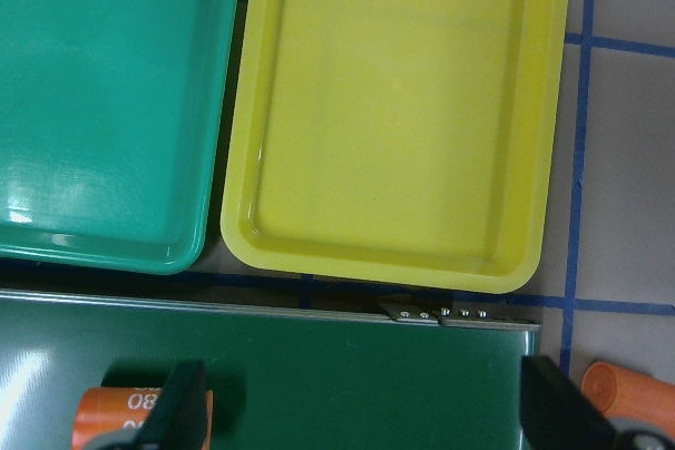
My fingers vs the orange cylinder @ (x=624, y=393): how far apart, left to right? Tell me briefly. Maybe 9.4 in right.
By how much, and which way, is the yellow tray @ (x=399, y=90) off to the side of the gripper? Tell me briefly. Approximately 2.2 in right.
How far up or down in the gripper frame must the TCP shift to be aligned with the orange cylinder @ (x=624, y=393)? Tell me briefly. Around 5.8 in down, I think.
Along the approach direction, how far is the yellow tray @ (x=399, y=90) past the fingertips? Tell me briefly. 11.8 in in the pointing direction.
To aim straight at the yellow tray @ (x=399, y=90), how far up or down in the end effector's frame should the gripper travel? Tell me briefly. Looks like 4.1 in up.
